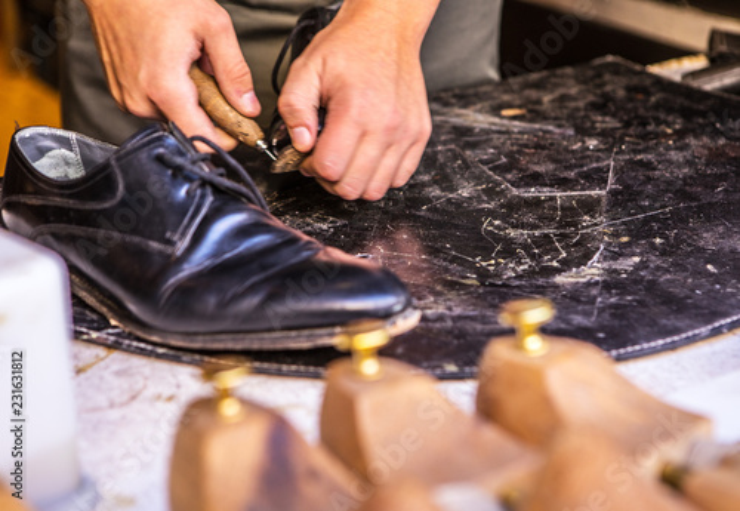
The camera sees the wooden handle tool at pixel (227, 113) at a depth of 106.9 centimeters.
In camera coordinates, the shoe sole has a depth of 84.9 centimeters.
